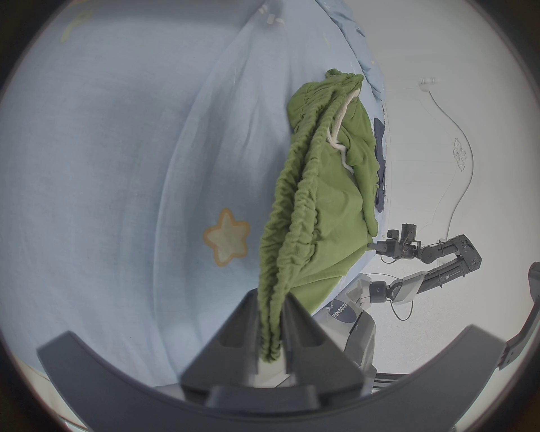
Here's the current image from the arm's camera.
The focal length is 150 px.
What is the distance between the camera and the point at (199, 312)? Use centimeters. Answer in a sentence.
The distance from the camera to the point at (199, 312) is 8.2 cm.
How far is the point at (389, 116) from me, looking through this camera? Use centimeters. Answer in a sentence.
Seen from the camera, the point at (389, 116) lies at a depth of 78.3 cm.
Depth reading at the point at (193, 200)? Use centimeters. Answer in a sentence.
The point at (193, 200) is at a depth of 7.8 cm.
